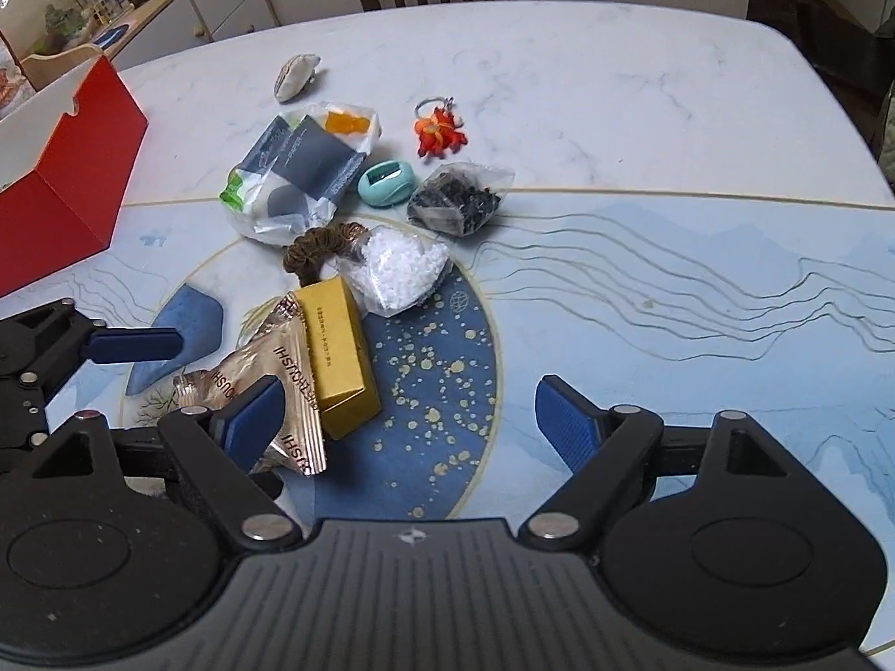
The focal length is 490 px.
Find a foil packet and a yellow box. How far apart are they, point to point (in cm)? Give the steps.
Foil packet: pixel (276, 351), depth ≈ 24.3 cm
Yellow box: pixel (345, 386), depth ≈ 22.8 cm
Offset in the image plane ≈ 4.0 cm
Depth offset = 24.3 − 22.8 = 1.5 cm
Straight-line distance = √(offset in the image plane² + depth offset²) = √(4.0² + 1.5²) = 4.3 cm
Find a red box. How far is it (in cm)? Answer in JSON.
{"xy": [33, 201], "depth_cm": 32.5}
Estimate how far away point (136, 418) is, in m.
0.279
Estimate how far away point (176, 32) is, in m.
0.859
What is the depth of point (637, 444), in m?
0.077
